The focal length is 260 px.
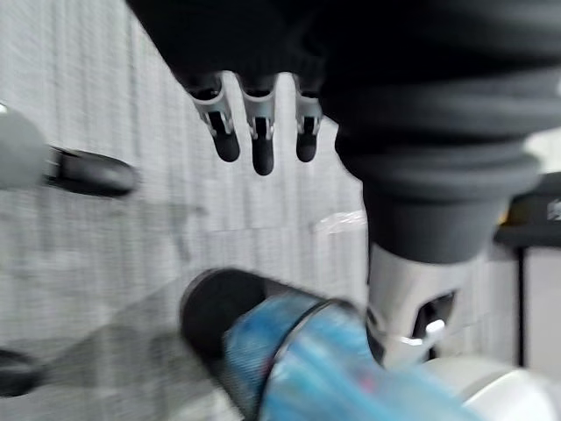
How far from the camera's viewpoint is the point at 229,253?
552mm

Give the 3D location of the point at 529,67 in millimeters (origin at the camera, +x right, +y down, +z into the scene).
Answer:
(37, -23, 41)

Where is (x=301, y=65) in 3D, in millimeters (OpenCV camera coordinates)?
(3, -34, 60)

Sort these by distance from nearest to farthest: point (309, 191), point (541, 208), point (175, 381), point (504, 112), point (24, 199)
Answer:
point (504, 112), point (24, 199), point (175, 381), point (309, 191), point (541, 208)

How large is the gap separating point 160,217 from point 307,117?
43.1 centimetres

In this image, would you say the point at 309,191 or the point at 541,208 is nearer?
the point at 309,191

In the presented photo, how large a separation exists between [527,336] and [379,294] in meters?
1.830

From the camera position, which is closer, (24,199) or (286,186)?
(24,199)

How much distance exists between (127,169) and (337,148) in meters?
0.490

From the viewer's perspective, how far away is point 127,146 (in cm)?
46.5

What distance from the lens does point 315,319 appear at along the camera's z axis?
30.6 centimetres

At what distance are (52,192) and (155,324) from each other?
27.2cm

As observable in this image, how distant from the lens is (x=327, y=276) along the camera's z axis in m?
0.684

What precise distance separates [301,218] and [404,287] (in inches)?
22.88

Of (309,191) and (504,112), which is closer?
(504,112)

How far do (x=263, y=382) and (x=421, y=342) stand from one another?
248 millimetres

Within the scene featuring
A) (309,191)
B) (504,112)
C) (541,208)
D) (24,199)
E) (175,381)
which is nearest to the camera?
(504,112)

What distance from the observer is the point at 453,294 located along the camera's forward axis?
65mm

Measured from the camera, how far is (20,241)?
39.3cm

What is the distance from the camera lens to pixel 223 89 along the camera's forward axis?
0.117m

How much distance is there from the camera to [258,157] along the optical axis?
18.2cm

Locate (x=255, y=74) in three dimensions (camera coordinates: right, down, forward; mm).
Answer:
(-8, -37, 69)

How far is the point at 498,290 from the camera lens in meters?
1.231
